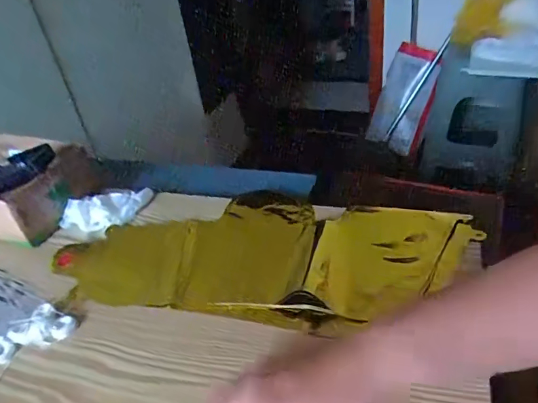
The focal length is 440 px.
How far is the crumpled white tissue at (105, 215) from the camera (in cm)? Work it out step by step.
Opposite edges: (59, 222), (153, 198)
Physical size ≈ 12.1 cm
Size in the image = √((153 - 59)² + (222 - 198)²) = 97 px
Distance from the camera = focal length × physical size / size in the image = 440 × 12.1 / 97 = 54.9 cm
